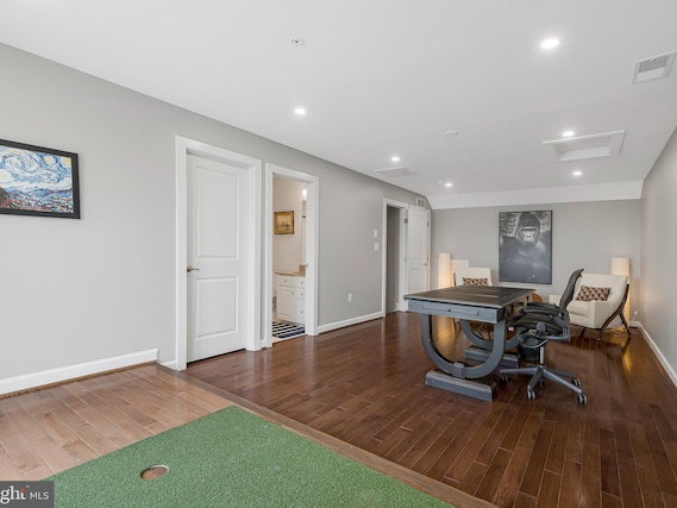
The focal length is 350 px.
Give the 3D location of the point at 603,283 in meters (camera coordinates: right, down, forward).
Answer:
(3.96, 0.44, 5.14)

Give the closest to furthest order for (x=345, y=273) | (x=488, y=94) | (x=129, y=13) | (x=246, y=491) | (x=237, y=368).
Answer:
(x=246, y=491), (x=129, y=13), (x=488, y=94), (x=237, y=368), (x=345, y=273)

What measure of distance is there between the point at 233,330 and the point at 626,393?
3635 mm

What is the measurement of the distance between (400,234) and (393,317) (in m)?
1.62

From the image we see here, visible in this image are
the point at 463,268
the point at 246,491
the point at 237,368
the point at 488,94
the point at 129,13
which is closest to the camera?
the point at 246,491

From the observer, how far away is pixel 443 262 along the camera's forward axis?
24.1ft

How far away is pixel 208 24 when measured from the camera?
2.05 metres

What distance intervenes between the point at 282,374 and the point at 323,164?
2.80 m

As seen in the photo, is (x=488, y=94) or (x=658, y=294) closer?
(x=488, y=94)

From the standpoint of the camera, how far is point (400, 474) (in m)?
1.65

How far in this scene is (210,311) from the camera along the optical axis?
3640 mm

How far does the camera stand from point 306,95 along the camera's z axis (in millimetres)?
2894

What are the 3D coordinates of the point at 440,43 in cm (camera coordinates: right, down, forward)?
(62, -128, 213)

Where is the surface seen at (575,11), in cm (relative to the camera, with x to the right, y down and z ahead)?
(123, -126, 179)

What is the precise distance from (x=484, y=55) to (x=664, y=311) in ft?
11.0

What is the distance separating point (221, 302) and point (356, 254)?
90.6 inches

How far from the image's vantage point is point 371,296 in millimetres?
5807

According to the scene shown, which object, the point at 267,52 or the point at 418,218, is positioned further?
the point at 418,218

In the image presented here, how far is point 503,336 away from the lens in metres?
2.72

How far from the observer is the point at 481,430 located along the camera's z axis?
2185mm

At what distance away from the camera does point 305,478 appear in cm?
160

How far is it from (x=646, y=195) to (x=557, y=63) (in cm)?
411
